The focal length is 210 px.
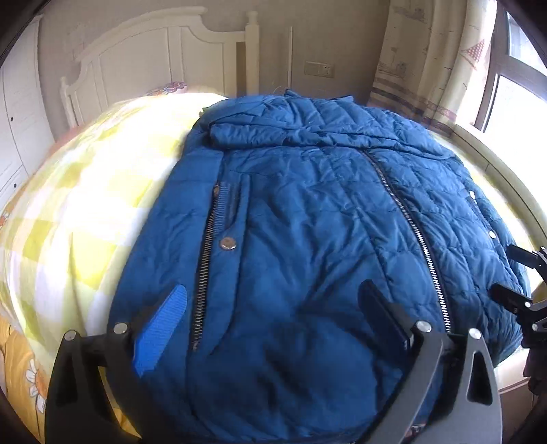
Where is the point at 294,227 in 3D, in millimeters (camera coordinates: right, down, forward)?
(18, 2, 170)

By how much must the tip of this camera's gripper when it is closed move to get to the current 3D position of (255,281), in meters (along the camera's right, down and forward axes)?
(-0.011, 0.003, 0.011)

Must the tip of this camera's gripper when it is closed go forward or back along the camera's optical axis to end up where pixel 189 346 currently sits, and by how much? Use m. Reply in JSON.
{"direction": "back", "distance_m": 0.021}

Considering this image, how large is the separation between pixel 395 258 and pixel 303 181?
0.12m

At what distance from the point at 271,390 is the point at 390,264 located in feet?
0.40

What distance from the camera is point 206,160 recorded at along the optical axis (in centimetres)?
25.3

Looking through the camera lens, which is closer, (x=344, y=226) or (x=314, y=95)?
(x=344, y=226)

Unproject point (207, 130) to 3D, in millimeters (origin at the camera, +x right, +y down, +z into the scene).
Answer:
(-103, -148, 295)

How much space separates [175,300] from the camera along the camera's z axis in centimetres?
9.7

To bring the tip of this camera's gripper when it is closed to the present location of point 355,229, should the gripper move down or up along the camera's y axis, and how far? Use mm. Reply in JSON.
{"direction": "up", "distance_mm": 32}

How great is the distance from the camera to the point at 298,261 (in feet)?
0.49

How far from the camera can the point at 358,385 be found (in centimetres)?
9.2

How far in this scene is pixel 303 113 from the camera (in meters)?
0.31

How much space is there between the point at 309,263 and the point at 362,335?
0.06m

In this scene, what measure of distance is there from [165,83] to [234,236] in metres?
1.30

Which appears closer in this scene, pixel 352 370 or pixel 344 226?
pixel 352 370

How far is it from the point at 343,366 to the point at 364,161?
0.787ft

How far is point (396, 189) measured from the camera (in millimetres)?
213

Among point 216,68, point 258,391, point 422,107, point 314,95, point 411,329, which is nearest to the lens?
point 411,329

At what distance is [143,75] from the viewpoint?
0.86m

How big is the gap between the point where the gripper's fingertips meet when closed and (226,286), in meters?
0.03

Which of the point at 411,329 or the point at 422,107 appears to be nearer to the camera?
the point at 411,329

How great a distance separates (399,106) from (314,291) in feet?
3.58

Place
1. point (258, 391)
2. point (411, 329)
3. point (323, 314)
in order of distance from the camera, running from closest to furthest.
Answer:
point (411, 329) < point (258, 391) < point (323, 314)

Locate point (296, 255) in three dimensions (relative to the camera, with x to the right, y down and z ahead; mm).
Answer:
(17, 22, 152)

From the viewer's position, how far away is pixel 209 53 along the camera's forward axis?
0.84 metres

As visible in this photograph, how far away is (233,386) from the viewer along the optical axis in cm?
9.4
